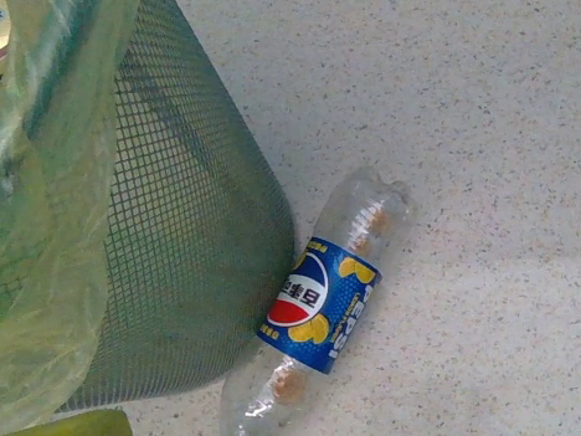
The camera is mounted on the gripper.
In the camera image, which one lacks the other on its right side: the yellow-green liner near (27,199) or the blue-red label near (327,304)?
The blue-red label.
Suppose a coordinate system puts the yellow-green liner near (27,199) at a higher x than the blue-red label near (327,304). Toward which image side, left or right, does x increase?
Left.
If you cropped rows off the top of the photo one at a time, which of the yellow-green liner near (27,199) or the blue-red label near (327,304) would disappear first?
The yellow-green liner.
